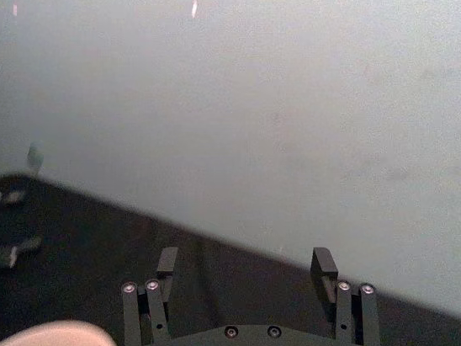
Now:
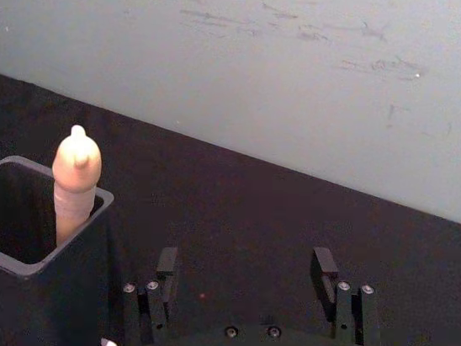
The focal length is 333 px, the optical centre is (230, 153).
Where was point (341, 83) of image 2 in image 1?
[439, 216]
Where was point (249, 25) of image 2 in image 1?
[341, 169]
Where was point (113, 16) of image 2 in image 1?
[222, 165]
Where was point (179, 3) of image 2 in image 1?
[278, 154]
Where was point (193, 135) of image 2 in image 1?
[295, 260]
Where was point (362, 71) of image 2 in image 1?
[459, 206]
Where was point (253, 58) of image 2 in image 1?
[348, 195]
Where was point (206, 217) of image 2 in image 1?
out of view
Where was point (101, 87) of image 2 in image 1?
[211, 218]
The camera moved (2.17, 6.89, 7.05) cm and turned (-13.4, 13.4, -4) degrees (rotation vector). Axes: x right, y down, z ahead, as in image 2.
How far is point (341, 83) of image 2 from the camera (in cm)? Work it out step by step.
Match in image 1: (439, 216)
Lens distortion: small
With the camera's turn undone = (439, 216) rotated by (13.4, -13.4, 4) degrees = (338, 145)
Parallax in y = 145 − 83 = 62 px
Pixels from centre = 145 − 153 = -8 px
Depth = (focal length × move down − pixels from centre × move ahead) ÷ parallax = (333 × 6.89 − (-8) × 7.05) ÷ 62 = (2294.37 − (-56.4)) ÷ 62 = 2350.77 ÷ 62 = 37.9 cm
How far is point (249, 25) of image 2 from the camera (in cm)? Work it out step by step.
Match in image 1: (341, 169)
Lens distortion: small
With the camera's turn undone = (341, 169) rotated by (13.4, -13.4, 4) degrees = (261, 96)
Parallax in y = 96 − 25 = 71 px
Pixels from centre = 96 − 153 = -57 px
Depth = (focal length × move down − pixels from centre × move ahead) ÷ parallax = (333 × 6.89 − (-57) × 7.05) ÷ 71 = (2294.37 − (-401.85)) ÷ 71 = 2696.22 ÷ 71 = 38.0 cm
